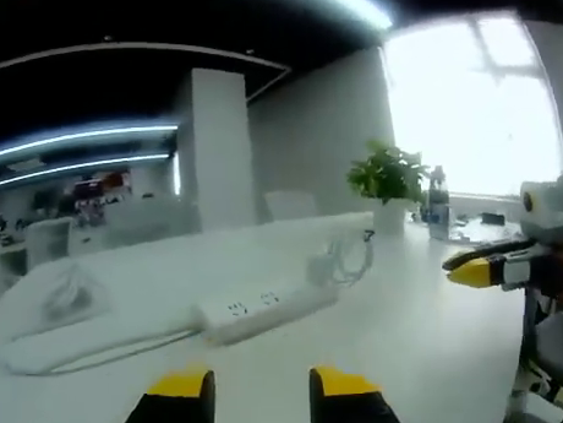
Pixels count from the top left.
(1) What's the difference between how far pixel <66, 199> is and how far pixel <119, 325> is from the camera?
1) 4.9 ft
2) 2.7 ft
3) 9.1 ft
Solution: 3
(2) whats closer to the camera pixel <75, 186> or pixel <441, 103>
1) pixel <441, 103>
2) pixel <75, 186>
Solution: 1
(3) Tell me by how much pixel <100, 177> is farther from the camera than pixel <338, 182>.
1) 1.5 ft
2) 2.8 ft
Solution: 1
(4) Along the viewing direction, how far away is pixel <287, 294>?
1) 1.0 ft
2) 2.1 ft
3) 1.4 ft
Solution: 1
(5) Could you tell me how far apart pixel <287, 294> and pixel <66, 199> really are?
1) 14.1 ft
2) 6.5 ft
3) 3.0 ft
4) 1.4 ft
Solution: 1
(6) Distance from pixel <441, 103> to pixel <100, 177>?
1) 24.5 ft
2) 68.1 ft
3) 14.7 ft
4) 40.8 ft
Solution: 3
